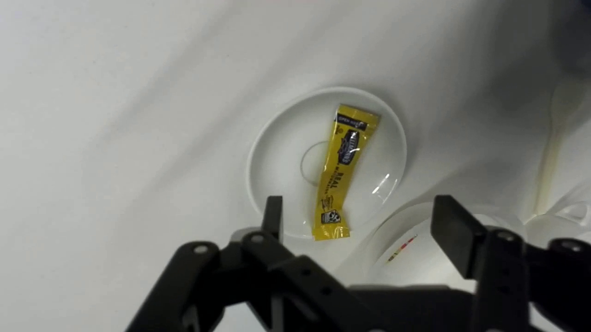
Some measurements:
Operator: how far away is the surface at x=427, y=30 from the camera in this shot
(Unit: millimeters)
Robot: 234 millimeters
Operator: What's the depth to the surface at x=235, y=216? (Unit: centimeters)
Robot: 26.3 centimeters
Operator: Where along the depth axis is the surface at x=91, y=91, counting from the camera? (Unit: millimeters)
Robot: 202 millimeters
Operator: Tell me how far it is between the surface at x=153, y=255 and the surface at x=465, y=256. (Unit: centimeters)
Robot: 22.1 centimeters
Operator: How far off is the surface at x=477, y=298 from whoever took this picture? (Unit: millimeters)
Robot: 81 millimeters
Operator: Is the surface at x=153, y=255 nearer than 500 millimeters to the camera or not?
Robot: yes
